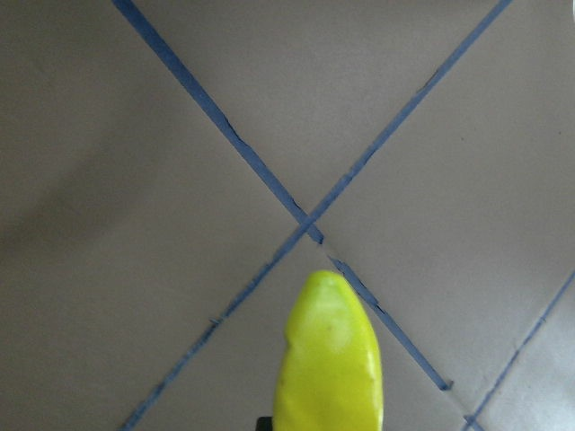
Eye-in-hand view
I'm trying to tell which is farther from the camera, point x=225, y=92 or point x=7, y=257. point x=225, y=92
From where this photo was taken, how far away is point x=38, y=136? Measure in cm. Number only. 25.1
please estimate depth for point x=125, y=261
Measure in cm. Number only. 29.2
Check which of point x=37, y=121 and point x=188, y=271 is farther from the camera. point x=188, y=271
Estimate how far from the lens point x=345, y=302 is. Measure in cm. Number only. 16.1
If you measured straight from point x=7, y=257 to point x=188, y=271 with a ruler, what would you get? Measure in cm. Number only. 11.5
